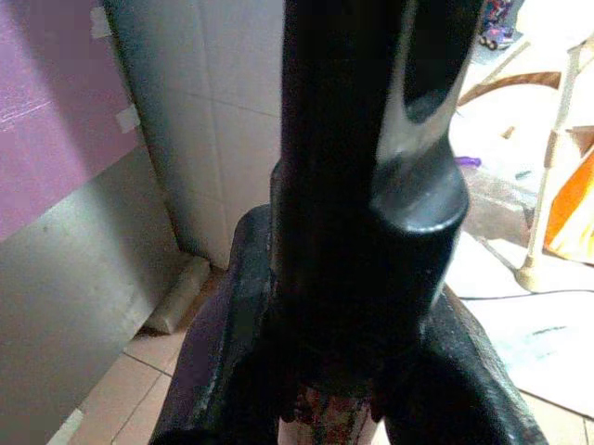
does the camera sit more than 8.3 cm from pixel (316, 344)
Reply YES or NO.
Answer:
NO
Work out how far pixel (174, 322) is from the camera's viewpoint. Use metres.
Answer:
0.848 m
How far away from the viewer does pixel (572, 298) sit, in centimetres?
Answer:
97.0 cm
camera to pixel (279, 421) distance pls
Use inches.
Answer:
2.8 in
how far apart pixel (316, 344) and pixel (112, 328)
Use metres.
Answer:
0.762 m
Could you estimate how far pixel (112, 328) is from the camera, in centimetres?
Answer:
70.8 cm
